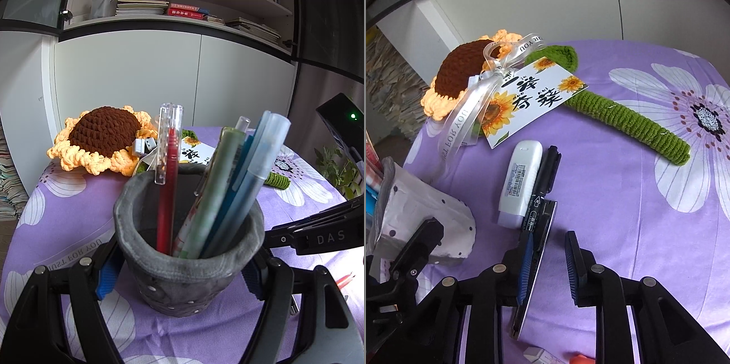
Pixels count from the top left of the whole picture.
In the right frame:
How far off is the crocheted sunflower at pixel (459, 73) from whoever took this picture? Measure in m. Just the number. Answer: 0.189
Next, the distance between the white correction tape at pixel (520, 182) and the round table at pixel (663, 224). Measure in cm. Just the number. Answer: 11.9
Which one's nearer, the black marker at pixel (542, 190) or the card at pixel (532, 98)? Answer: black marker
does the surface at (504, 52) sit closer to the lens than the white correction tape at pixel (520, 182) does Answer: No
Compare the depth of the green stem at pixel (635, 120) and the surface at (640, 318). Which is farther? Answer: green stem at pixel (635, 120)
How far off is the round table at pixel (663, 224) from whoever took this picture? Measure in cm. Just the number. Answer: 10.8
